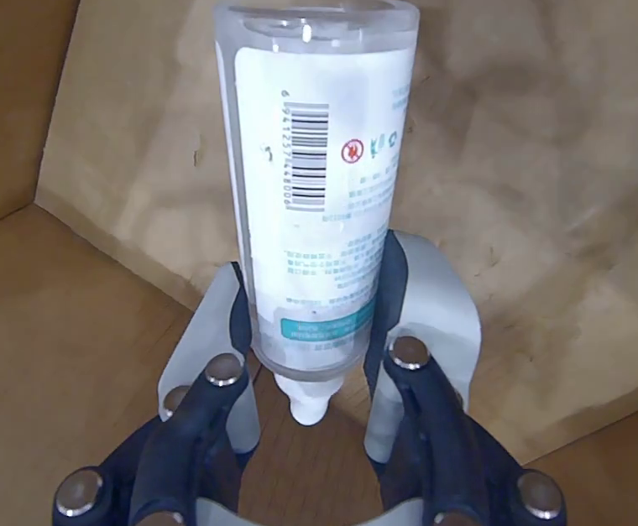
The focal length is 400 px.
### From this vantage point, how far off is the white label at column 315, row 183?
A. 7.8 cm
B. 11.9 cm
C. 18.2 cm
A.

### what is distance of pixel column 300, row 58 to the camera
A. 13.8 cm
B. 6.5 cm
B.

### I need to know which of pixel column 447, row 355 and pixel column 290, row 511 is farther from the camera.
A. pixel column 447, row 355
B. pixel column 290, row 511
B.

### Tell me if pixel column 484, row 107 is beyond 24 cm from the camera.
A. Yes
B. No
B.

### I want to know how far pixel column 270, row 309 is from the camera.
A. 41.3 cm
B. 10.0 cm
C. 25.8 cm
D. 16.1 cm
B.

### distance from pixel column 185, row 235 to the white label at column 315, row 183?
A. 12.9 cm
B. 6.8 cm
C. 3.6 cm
A.

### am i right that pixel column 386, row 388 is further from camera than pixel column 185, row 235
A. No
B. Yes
A.

